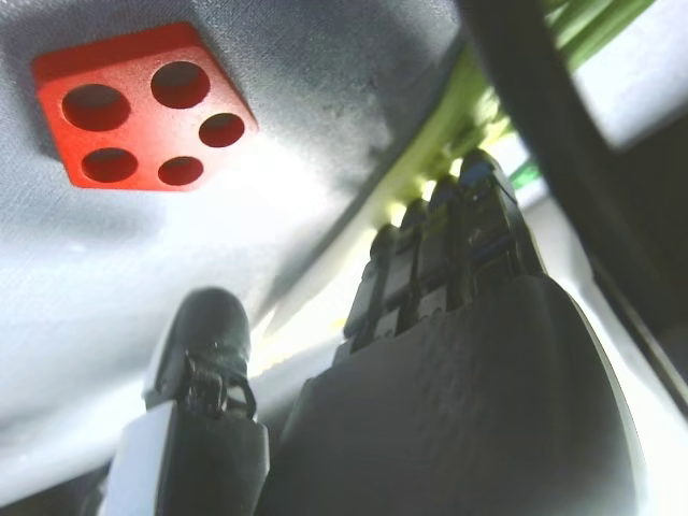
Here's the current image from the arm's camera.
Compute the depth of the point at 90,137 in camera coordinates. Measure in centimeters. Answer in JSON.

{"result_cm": 9.5}

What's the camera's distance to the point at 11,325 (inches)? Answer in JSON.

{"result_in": 6.4}

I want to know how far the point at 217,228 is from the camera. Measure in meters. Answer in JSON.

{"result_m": 0.174}

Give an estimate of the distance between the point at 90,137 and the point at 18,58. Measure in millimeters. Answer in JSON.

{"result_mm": 21}

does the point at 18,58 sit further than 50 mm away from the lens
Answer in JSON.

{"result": true}

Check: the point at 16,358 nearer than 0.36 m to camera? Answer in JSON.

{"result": true}

